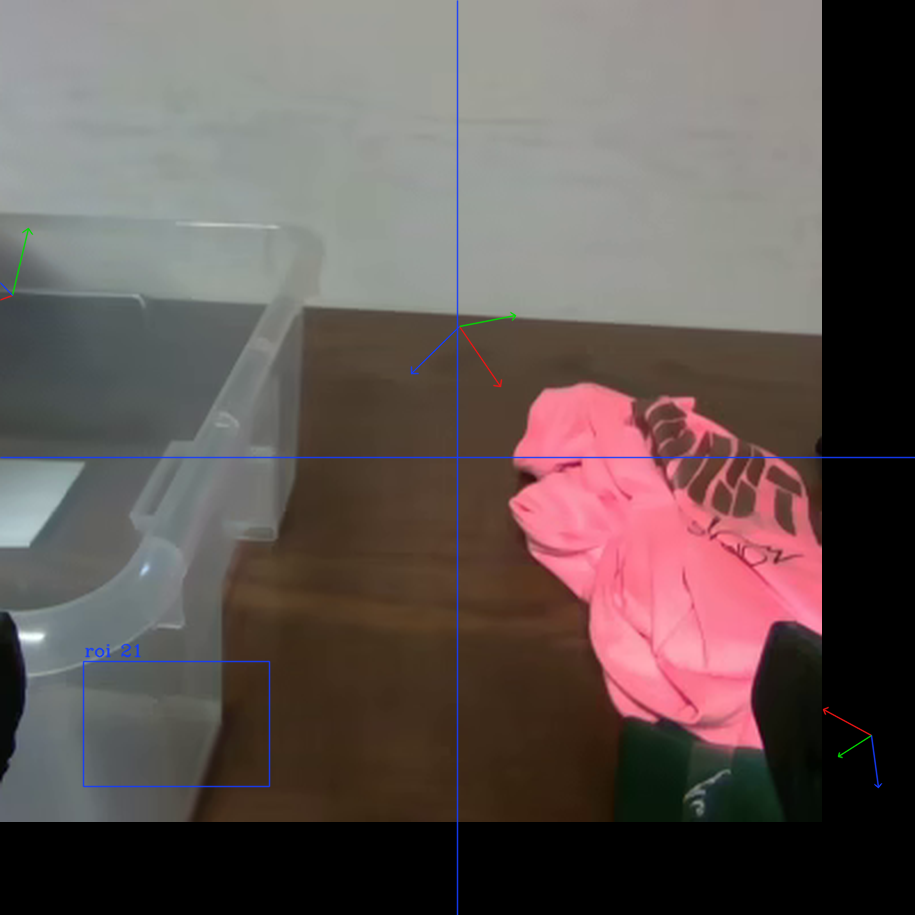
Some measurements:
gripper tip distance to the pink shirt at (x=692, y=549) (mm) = 248
